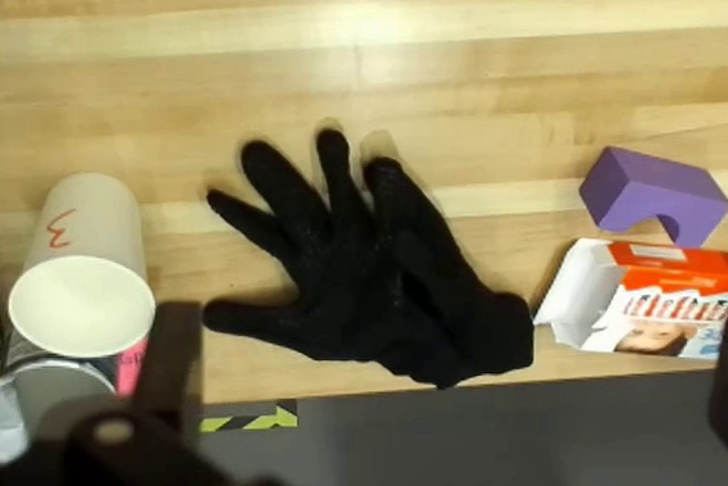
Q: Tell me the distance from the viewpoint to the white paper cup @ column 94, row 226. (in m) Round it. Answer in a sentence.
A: Measured from the camera, the white paper cup @ column 94, row 226 is 0.52 meters away.
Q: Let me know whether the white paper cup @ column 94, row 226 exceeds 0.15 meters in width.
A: No
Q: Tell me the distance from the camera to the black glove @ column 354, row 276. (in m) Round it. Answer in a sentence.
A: The camera's distance to the black glove @ column 354, row 276 comes out to 0.59 meters.
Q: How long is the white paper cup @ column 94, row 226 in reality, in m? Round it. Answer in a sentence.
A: In real life, the white paper cup @ column 94, row 226 is about 0.11 meters long.
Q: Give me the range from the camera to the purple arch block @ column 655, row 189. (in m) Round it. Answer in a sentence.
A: The depth at the purple arch block @ column 655, row 189 is 0.57 meters.
